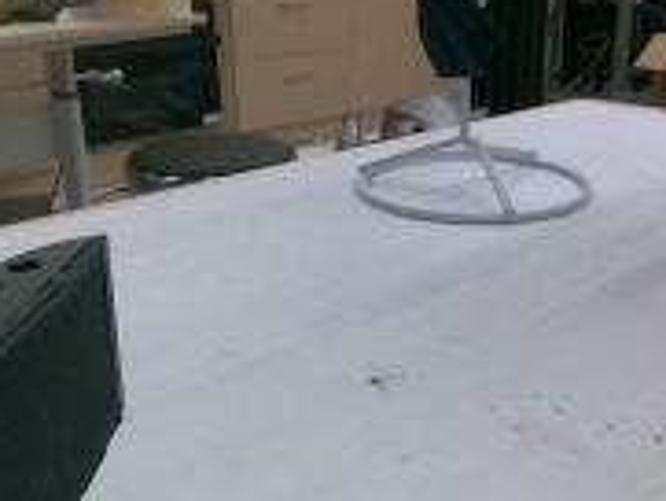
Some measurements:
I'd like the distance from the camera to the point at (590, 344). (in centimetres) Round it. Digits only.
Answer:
28
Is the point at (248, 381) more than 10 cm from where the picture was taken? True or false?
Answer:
true
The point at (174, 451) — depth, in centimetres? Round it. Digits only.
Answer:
23
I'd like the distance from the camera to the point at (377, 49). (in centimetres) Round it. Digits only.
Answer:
334
